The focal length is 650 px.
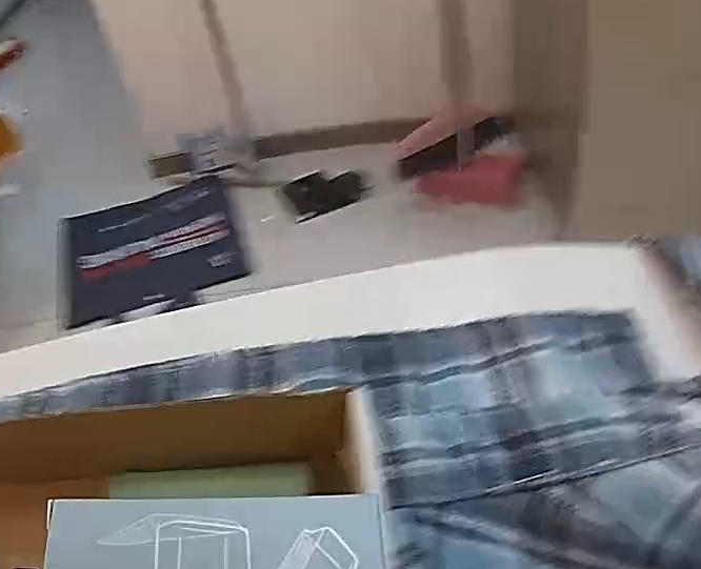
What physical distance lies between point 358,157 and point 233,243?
412 millimetres

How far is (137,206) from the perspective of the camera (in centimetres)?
157.0

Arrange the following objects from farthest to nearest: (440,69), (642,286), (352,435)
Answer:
(440,69), (642,286), (352,435)

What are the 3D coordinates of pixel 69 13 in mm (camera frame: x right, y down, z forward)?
(-1356, -1493, 2967)

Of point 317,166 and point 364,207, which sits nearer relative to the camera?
point 364,207

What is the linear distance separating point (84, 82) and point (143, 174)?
84.7 centimetres

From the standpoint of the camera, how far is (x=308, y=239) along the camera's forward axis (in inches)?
55.96

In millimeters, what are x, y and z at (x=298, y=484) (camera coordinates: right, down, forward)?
(-16, 63, 197)

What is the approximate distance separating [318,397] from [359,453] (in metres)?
0.02

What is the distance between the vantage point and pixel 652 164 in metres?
1.17

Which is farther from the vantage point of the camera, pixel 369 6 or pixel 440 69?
pixel 440 69

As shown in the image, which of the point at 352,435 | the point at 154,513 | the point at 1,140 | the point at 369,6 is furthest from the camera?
the point at 1,140

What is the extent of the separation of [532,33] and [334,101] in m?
0.52

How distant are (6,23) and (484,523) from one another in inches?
151.89

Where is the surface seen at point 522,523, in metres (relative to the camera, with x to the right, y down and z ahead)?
(0.057, 0.072, 0.191)

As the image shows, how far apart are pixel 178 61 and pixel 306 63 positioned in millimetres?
299

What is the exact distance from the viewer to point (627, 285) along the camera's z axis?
0.904ft

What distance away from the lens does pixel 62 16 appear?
296.4 centimetres

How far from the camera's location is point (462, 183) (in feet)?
4.72

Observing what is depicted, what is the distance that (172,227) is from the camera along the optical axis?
4.907 feet

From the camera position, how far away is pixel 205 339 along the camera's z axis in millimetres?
268

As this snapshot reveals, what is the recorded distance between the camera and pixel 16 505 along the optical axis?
0.665 ft
